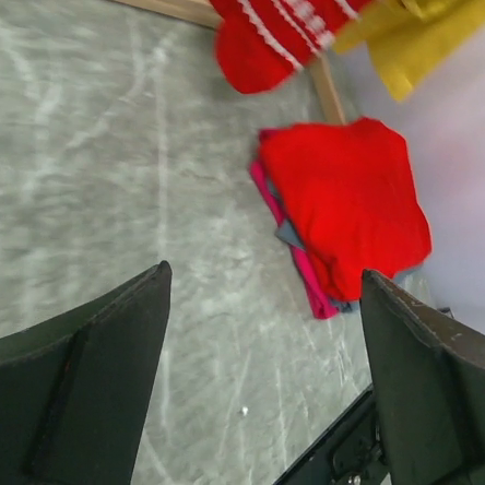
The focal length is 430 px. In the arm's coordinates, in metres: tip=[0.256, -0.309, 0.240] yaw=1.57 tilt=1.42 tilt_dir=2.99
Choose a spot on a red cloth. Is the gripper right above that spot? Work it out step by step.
Red cloth: pixel (341, 178)
Going straight down, the gripper lands at: (44, 355)
Gap right in the picture ≈ 0.260 m
Gap up in the picture ≈ 0.239 m
Picture right, in the arm's axes = (cos(yaw), sin(yaw)) = (cos(1.57), sin(1.57)) = (0.001, 1.000)
Picture up, in the arm's axes = (-sin(yaw), cos(yaw)) = (-1.000, 0.001)
Move = gap right × picture right + gap up × picture up = 0.260 × (0.001, 1.000) + 0.239 × (-1.000, 0.001) = (-0.239, 0.260) m
New position = tip + move = (0.256, -0.309) + (-0.239, 0.260) = (0.017, -0.049) m
Distance to move = √((-0.239)² + 0.260²) = 0.353 m
Lined up (within 0.02 m)? 0.353 ≥ 0.02, so no
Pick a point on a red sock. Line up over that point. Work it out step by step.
Red sock: pixel (292, 12)
Going straight down, the gripper lands at: (44, 355)
Gap right in the picture ≈ 0.066 m
Gap up in the picture ≈ 0.258 m
Picture right, in the arm's axes = (cos(yaw), sin(yaw)) = (cos(1.57), sin(1.57)) = (0.001, 1.000)
Picture up, in the arm's axes = (-sin(yaw), cos(yaw)) = (-1.000, 0.001)
Move = gap right × picture right + gap up × picture up = 0.066 × (0.001, 1.000) + 0.258 × (-1.000, 0.001) = (-0.258, 0.066) m
New position = tip + move = (0.256, -0.309) + (-0.258, 0.066) = (-0.002, -0.243) m
Distance to move = √((-0.258)² + 0.066²) = 0.266 m
Lined up before the move (within 0.02 m)? 0.266 ≥ 0.02, so no
